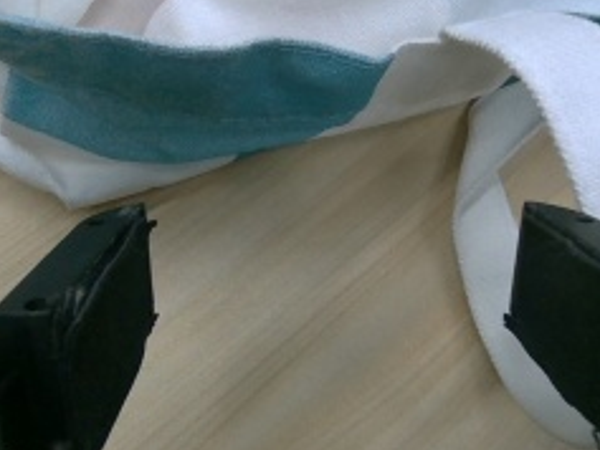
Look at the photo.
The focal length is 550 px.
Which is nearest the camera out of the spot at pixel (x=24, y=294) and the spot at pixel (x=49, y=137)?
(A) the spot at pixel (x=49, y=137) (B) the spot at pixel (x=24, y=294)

B

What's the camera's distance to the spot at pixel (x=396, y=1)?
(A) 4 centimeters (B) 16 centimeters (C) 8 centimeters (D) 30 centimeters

B

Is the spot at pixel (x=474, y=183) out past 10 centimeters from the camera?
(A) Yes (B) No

A

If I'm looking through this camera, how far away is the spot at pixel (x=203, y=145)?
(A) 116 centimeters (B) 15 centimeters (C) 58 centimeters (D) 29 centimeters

B

